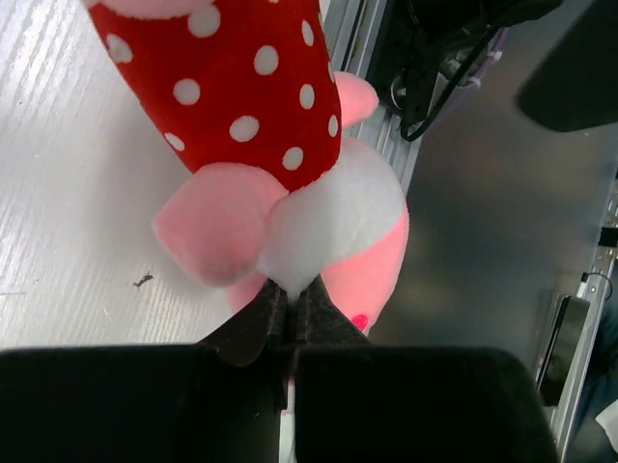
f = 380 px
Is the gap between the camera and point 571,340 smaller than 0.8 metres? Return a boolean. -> true
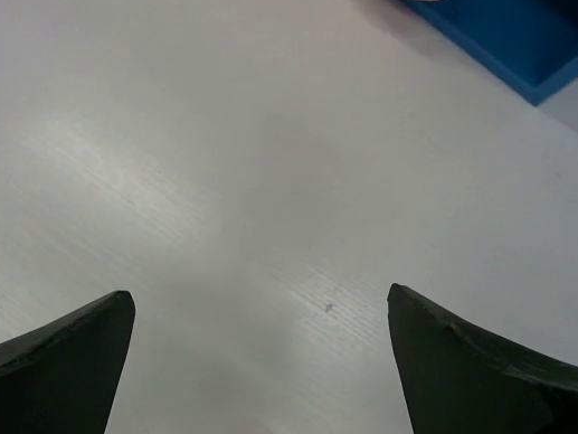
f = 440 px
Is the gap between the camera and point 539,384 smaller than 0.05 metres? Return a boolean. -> false
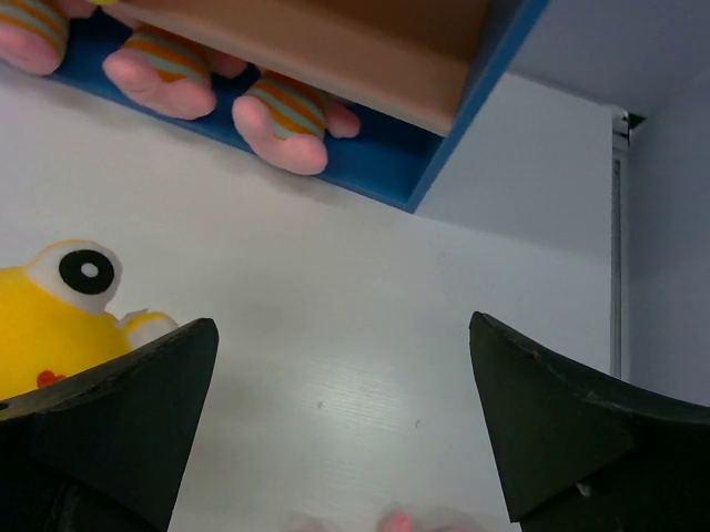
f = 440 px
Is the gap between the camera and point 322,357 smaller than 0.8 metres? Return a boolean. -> true
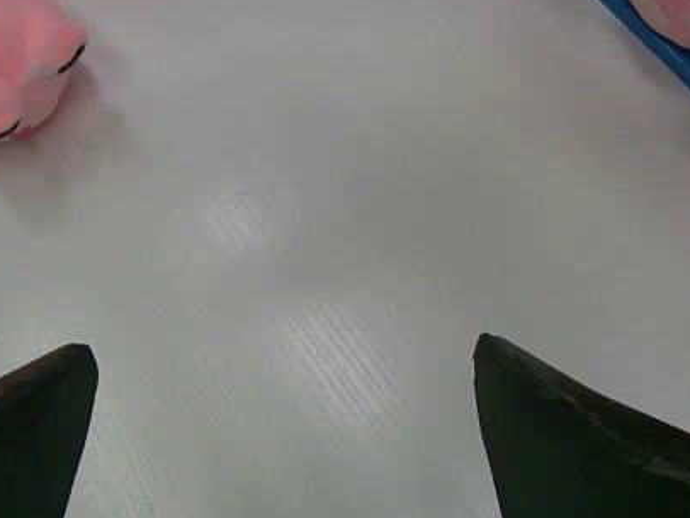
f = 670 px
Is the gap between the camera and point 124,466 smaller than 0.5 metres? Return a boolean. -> true
